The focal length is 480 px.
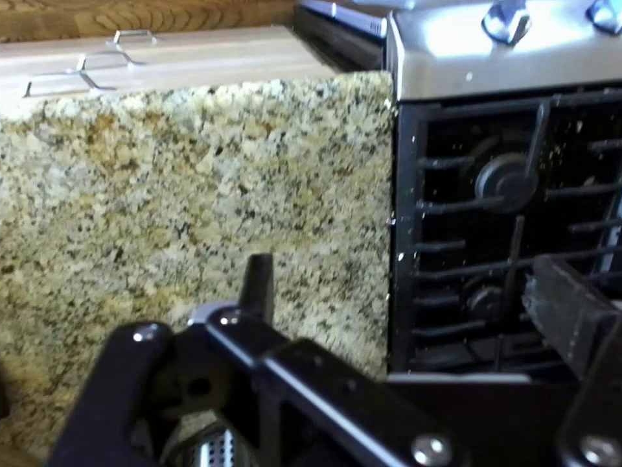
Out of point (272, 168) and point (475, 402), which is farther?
point (272, 168)

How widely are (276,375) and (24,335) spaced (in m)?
0.635

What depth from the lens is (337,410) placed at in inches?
3.14

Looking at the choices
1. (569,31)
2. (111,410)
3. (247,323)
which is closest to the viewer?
(111,410)

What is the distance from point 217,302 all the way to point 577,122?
0.510 meters

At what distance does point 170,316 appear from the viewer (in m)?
0.627

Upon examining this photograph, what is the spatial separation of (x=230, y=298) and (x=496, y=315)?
1.277 feet

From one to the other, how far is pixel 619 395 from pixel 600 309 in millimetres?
49

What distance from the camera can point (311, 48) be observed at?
2.859 ft

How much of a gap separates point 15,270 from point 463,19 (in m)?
0.599

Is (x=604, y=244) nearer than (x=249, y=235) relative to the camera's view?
No

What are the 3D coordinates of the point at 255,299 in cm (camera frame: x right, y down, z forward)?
(-1.5, 1.8, 12.7)

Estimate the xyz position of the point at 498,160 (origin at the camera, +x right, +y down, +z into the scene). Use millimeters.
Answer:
(234, -91, 593)

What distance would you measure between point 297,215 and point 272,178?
0.190 ft

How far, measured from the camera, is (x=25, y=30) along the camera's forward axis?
140.3 cm

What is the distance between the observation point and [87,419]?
0.275ft

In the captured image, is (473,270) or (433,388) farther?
(473,270)

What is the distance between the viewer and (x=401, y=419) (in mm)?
75

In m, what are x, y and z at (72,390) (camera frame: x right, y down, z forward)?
(-0.330, 0.218, 0.661)

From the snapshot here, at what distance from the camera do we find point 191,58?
0.846 meters

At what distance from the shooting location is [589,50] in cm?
54.4

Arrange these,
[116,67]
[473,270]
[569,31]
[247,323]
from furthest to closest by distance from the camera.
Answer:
[116,67]
[473,270]
[569,31]
[247,323]

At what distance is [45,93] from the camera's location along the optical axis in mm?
562
